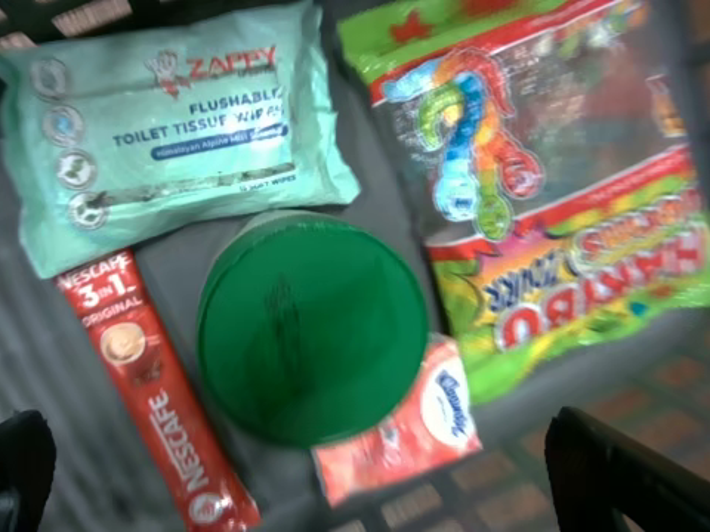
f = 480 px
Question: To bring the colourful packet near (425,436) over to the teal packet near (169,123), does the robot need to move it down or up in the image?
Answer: Up.

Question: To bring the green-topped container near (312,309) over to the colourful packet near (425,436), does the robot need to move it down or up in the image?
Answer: Down.

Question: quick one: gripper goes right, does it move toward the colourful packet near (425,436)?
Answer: Yep.

